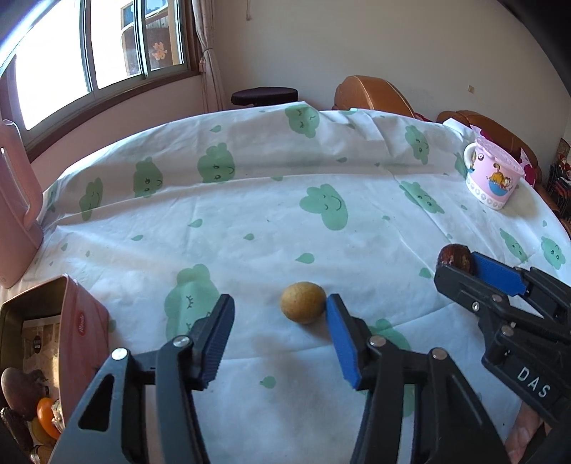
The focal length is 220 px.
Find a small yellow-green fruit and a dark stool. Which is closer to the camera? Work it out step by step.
Small yellow-green fruit: at (302, 302), depth ~ 11.8 cm
Dark stool: at (260, 95), depth ~ 148.6 cm
Comparison: 11.8 < 148.6
Closer: small yellow-green fruit
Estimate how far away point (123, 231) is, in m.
0.186
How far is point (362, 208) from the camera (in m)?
0.199
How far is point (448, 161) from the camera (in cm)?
26.2
